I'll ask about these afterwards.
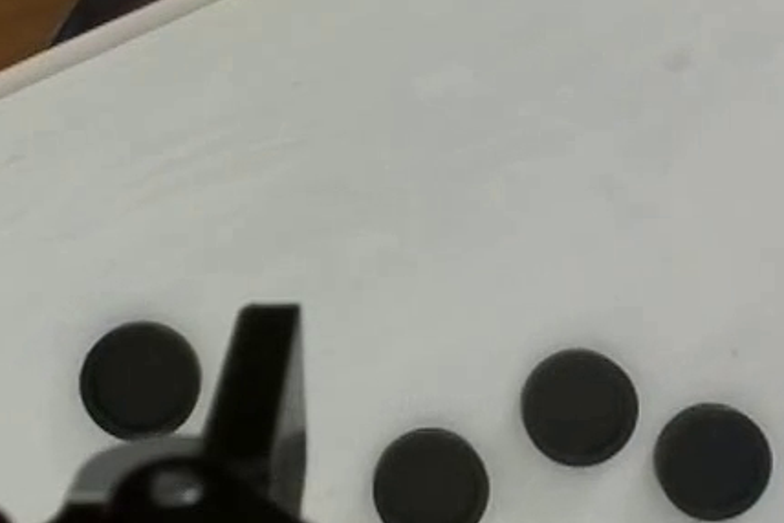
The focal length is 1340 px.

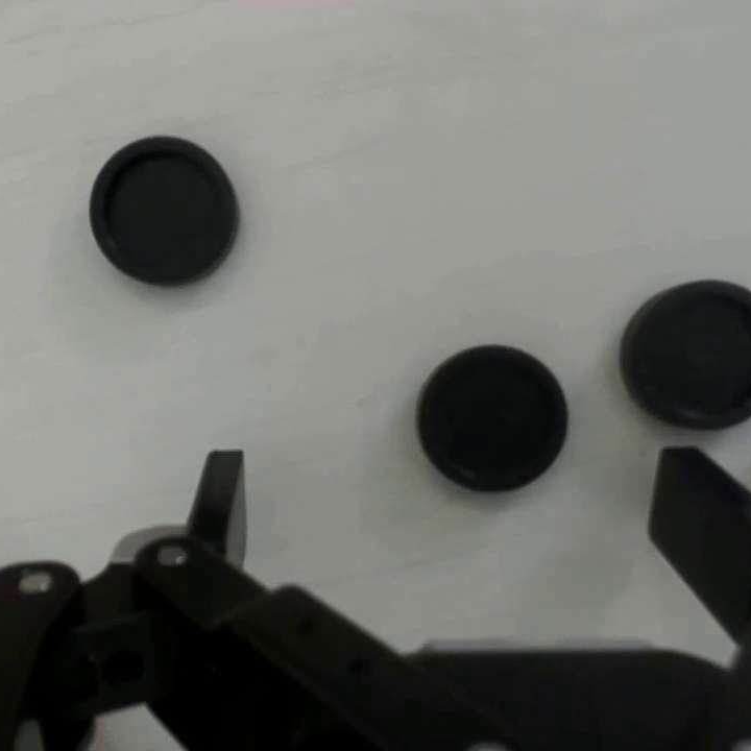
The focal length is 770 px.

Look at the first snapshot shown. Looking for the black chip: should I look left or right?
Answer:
right
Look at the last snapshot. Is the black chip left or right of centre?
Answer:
right
